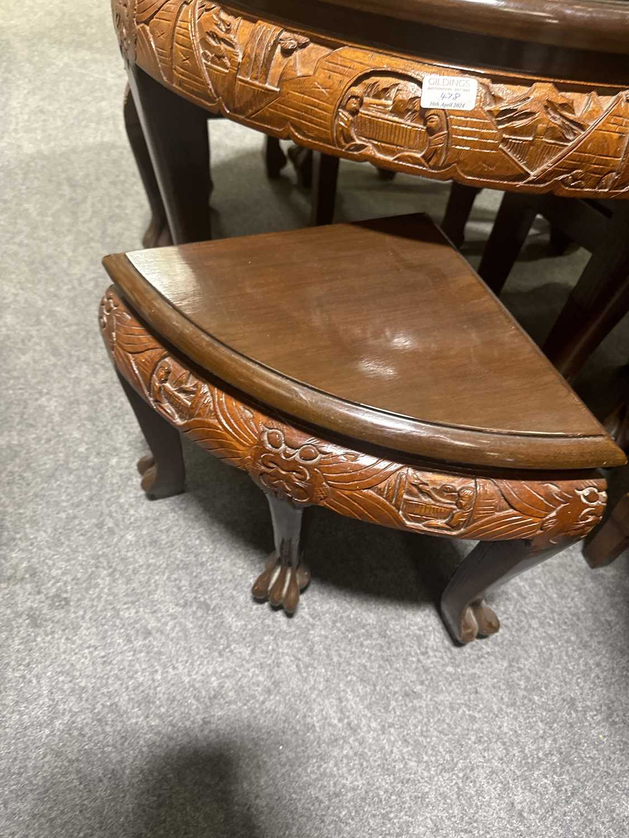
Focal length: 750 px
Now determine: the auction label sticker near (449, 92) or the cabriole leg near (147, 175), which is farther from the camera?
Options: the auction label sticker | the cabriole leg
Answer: the cabriole leg
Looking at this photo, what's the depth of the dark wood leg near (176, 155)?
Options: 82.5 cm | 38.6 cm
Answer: 82.5 cm
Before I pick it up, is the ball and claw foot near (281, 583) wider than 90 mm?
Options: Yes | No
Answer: No
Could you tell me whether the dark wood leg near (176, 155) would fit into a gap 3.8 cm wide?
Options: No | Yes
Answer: No
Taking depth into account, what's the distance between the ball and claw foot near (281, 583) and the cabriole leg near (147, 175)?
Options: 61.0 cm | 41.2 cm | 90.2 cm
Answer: 61.0 cm
